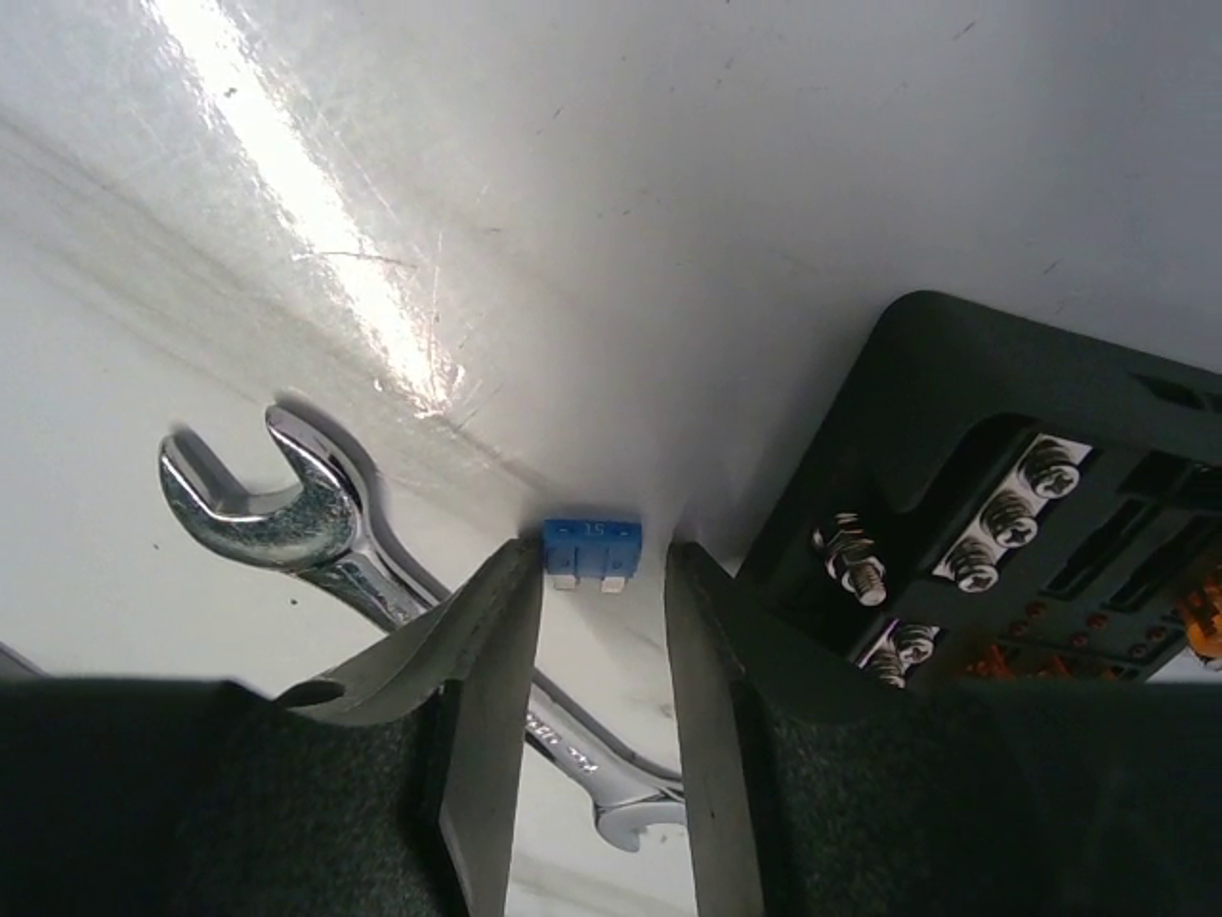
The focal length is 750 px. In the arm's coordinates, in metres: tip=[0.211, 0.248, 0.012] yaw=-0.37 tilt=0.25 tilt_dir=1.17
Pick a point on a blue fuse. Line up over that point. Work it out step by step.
Blue fuse: pixel (596, 549)
Spot straight below the gripper: (587, 554)
Gap right in the picture ≈ 0.001 m
Gap up in the picture ≈ 0.005 m
Picture right, in the arm's axes = (cos(yaw), sin(yaw)) = (cos(-0.37), sin(-0.37)) = (0.932, -0.362)
Picture up, in the arm's axes = (-sin(yaw), cos(yaw)) = (0.362, 0.932)
Move = gap right * picture right + gap up * picture up = 0.001 * (0.932, -0.362) + 0.005 * (0.362, 0.932) = (0.003, 0.004) m
Goal = tip + move = (0.211, 0.248) + (0.003, 0.004) = (0.214, 0.252) m
Length of the move = sqrt(0.003^2 + 0.004^2) = 0.005 m
Already lined up (within 0.02 m)? 0.005 < 0.02, so yes
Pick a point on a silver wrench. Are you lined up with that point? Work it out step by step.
Silver wrench: pixel (308, 530)
Spot straight below the gripper: (587, 554)
Gap right in the picture ≈ -0.052 m
Gap up in the picture ≈ 0.011 m
Picture right, in the arm's axes = (cos(yaw), sin(yaw)) = (cos(-0.37), sin(-0.37)) = (0.932, -0.362)
Picture up, in the arm's axes = (-sin(yaw), cos(yaw)) = (0.362, 0.932)
Move = gap right * picture right + gap up * picture up = -0.052 * (0.932, -0.362) + 0.011 * (0.362, 0.932) = (-0.044, 0.029) m
Goal = tip + move = (0.211, 0.248) + (-0.044, 0.029) = (0.167, 0.277) m
Length of the move = sqrt((-0.044)^2 + 0.029^2) = 0.053 m
Lined up (within 0.02 m)? 0.053 >= 0.02, so no
